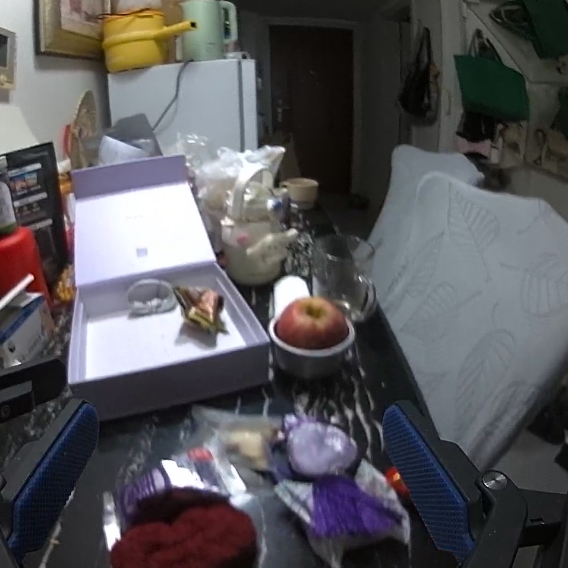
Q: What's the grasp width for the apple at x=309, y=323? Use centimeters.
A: 7.9 centimeters
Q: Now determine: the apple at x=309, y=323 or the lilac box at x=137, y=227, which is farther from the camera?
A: The lilac box
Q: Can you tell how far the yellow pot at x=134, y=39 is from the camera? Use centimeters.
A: 93.9 centimeters
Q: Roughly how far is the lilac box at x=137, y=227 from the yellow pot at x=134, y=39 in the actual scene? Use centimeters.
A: 80.9 centimeters
